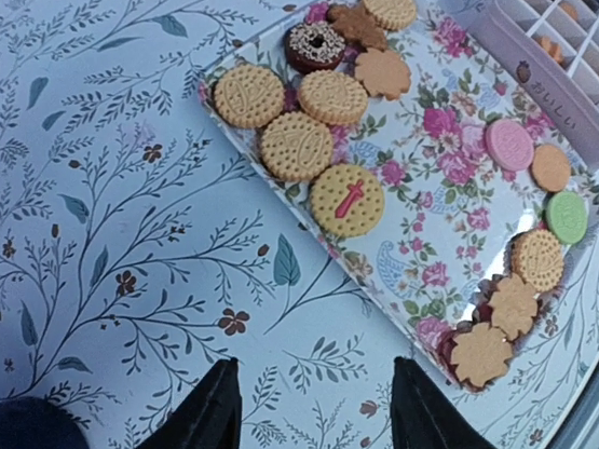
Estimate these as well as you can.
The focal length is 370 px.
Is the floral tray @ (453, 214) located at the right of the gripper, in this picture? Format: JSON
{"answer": true}
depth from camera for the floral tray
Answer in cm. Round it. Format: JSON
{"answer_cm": 25}
